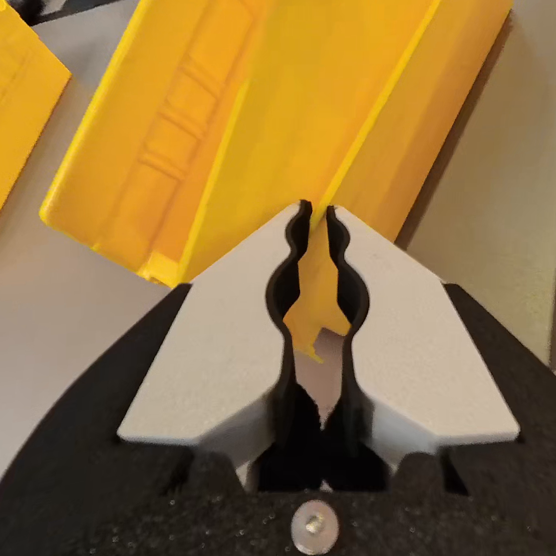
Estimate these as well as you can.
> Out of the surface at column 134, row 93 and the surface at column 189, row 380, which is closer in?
The surface at column 189, row 380.
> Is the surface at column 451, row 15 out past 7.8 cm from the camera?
Yes.
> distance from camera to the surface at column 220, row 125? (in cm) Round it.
21 cm.
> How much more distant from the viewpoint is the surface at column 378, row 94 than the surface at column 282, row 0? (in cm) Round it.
4 cm.
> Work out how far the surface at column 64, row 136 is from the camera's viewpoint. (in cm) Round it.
48 cm.
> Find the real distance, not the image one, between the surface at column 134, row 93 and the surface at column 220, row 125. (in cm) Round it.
5 cm.
